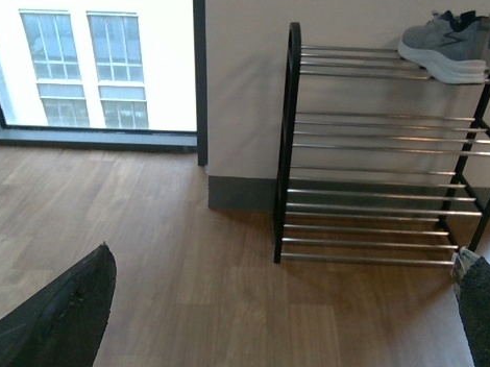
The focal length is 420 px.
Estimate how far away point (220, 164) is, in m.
1.160
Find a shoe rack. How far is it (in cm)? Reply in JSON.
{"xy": [415, 211], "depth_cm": 112.0}
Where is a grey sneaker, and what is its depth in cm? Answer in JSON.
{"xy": [447, 46], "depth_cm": 71.6}
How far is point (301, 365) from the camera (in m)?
0.775
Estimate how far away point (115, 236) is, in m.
1.073
